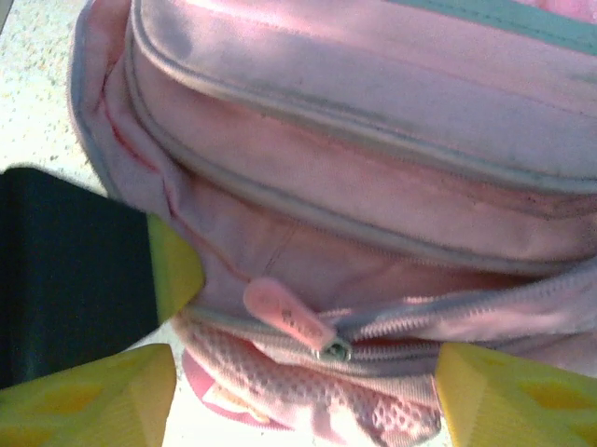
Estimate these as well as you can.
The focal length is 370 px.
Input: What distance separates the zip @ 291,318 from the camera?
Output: 12 cm
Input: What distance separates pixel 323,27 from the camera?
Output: 13 cm
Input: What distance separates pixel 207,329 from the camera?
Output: 13 cm
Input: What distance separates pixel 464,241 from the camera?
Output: 12 cm
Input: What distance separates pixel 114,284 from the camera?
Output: 10 cm
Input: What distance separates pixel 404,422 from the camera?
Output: 12 cm
